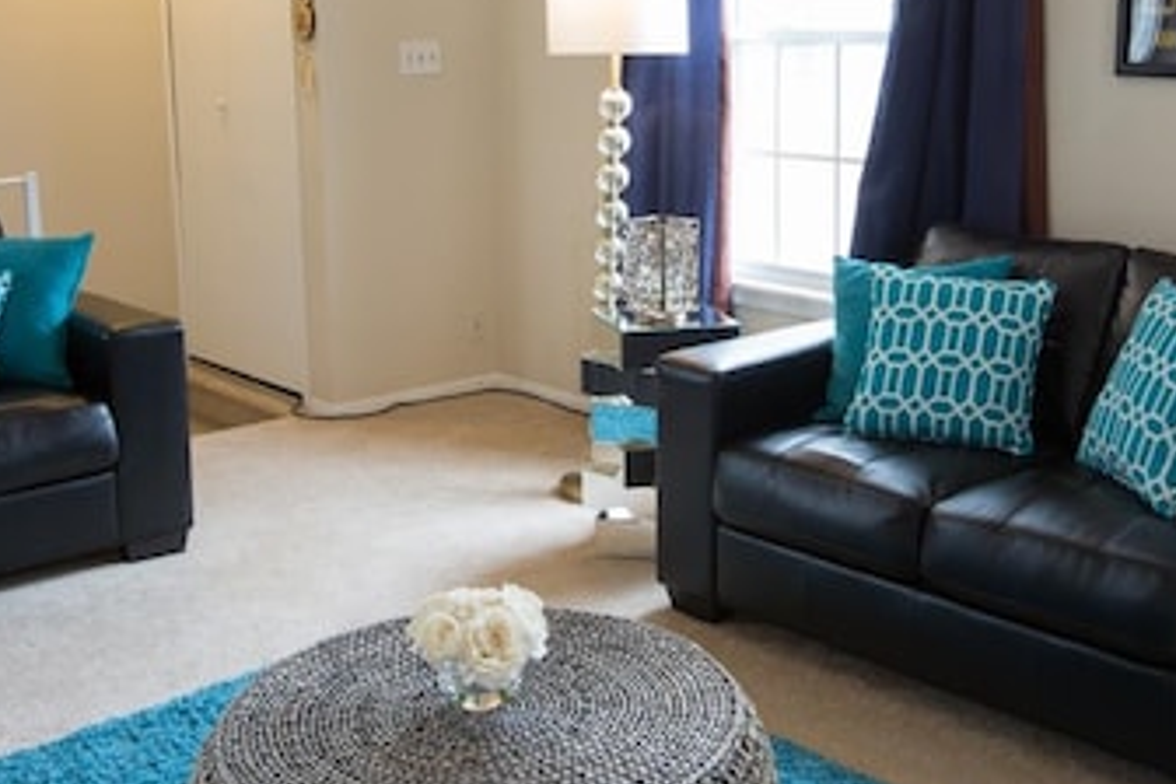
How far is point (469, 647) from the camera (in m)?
2.098
